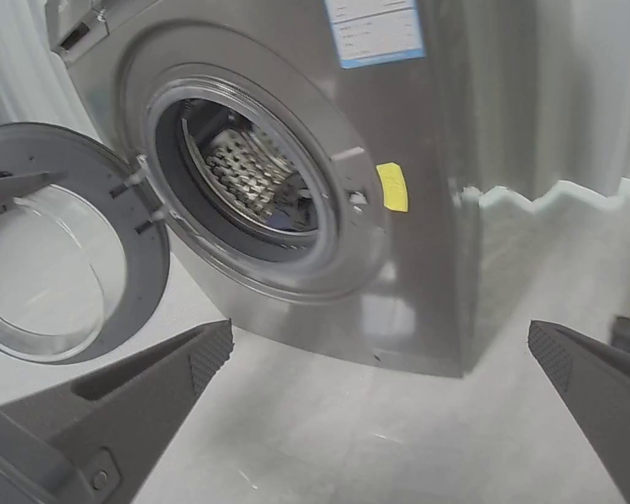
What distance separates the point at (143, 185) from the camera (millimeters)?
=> 536 millimeters
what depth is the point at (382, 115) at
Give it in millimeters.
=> 248 millimeters
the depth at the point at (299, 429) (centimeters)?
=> 66.1 centimeters
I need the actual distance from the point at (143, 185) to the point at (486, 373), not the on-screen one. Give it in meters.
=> 0.737 meters
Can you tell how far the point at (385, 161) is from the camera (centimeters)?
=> 28.3 centimeters
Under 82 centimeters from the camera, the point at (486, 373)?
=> yes
